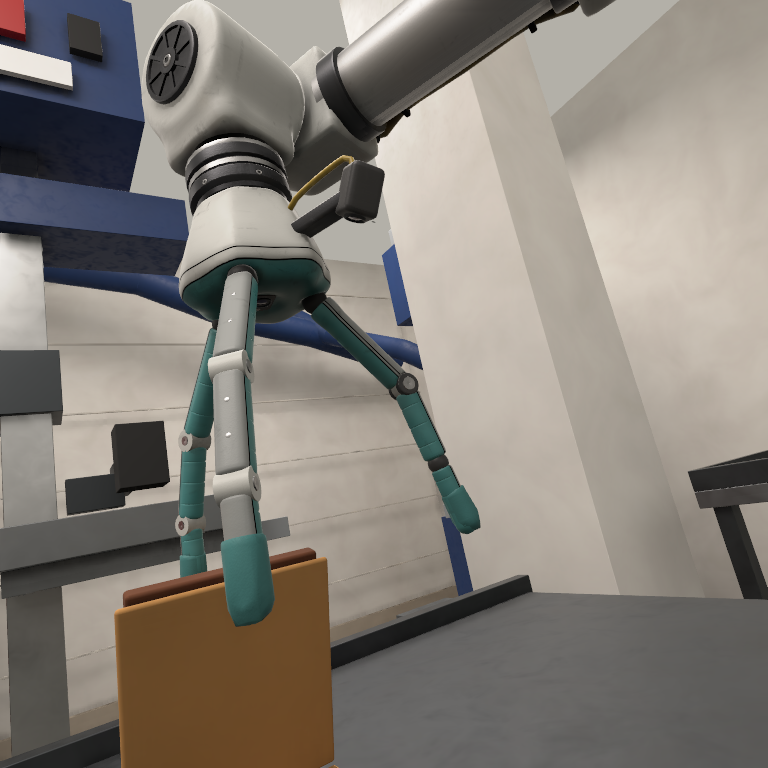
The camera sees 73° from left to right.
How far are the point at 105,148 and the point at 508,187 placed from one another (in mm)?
1227

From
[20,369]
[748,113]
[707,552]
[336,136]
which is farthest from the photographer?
[707,552]

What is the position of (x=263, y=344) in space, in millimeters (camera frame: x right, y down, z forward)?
(-1055, -346, 4551)

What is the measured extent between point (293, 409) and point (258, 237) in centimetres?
442.4

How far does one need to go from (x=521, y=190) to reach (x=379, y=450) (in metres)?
3.618

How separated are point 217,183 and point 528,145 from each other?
1.660 m

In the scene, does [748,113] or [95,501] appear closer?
[95,501]

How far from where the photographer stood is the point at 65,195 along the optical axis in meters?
1.490

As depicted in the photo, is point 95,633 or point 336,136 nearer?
point 336,136

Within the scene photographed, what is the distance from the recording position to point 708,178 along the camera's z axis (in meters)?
3.004

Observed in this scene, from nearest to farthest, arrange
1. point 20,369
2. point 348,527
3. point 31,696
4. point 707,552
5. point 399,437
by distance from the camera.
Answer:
1. point 31,696
2. point 20,369
3. point 707,552
4. point 348,527
5. point 399,437

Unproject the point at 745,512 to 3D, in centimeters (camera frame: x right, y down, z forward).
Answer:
(203.0, 72.2, 291.8)

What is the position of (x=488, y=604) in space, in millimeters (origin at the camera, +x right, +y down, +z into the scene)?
(191, 403, 950)

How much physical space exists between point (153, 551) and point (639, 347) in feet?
10.418

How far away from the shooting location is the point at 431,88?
0.334m

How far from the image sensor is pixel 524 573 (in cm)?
154.0

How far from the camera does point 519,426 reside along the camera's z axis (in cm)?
153.2

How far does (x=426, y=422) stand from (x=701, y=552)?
138.72 inches

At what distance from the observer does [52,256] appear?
158.2 cm

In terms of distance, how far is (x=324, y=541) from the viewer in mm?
4405

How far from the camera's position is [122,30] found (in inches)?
61.65

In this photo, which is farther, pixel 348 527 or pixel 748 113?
pixel 348 527

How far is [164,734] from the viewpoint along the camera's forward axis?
0.819ft
